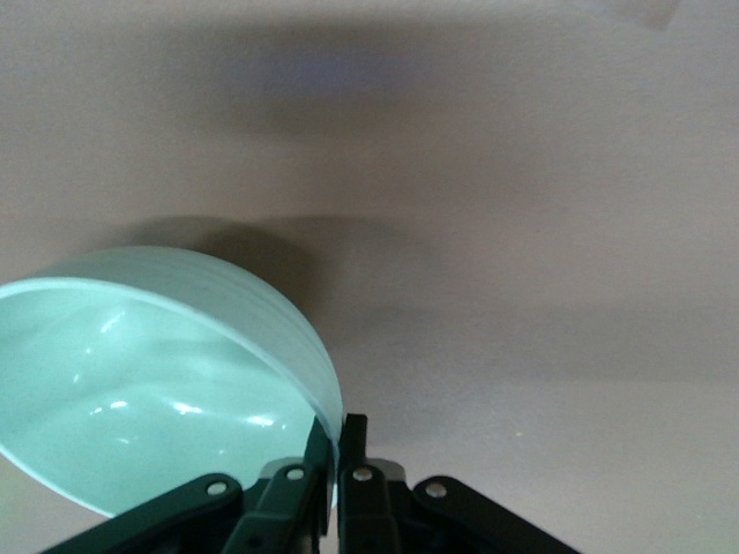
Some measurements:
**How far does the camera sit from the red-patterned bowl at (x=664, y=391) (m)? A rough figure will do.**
There isn't a red-patterned bowl in this view.

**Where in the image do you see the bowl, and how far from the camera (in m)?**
(x=139, y=394), 0.18 m

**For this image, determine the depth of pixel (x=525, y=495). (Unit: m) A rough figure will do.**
~0.25 m

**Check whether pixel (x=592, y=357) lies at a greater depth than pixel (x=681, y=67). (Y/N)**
Y

